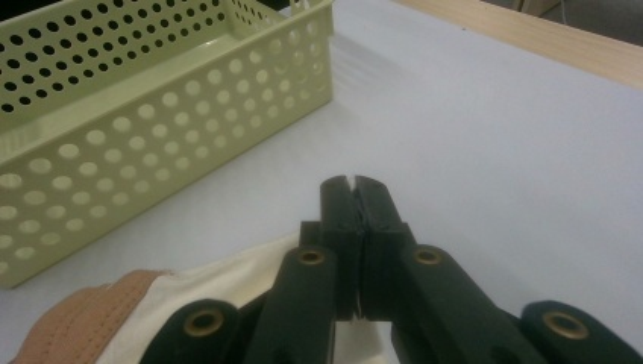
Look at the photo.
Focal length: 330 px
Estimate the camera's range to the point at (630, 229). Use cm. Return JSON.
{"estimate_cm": 17.7}
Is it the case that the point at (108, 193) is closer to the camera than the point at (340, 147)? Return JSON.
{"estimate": true}
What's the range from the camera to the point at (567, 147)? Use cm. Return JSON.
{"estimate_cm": 21.7}
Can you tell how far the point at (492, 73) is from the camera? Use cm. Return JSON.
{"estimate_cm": 27.7}
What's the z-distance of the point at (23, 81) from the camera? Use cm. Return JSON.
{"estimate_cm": 30.4}
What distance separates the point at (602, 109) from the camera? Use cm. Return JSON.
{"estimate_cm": 23.4}
